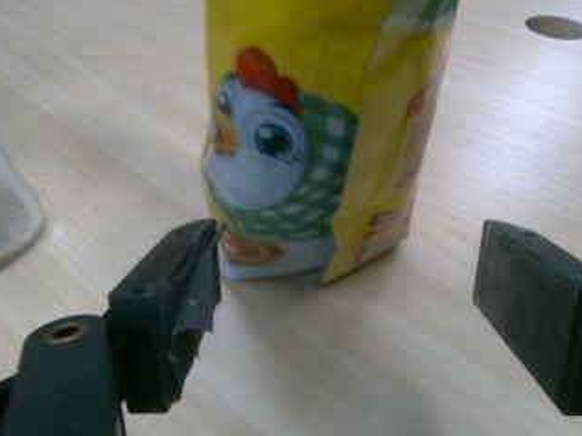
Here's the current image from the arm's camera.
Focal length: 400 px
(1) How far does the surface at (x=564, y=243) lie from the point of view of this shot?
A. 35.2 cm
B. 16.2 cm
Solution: B.
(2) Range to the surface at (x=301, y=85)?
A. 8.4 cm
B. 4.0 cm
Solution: A.
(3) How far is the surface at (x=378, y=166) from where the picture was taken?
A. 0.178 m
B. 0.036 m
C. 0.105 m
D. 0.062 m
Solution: C.
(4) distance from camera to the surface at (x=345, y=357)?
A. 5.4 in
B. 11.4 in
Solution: A.
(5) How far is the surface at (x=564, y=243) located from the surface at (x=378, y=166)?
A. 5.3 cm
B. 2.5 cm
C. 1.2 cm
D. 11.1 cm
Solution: D.
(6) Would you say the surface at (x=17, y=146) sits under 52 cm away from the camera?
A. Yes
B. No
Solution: A.
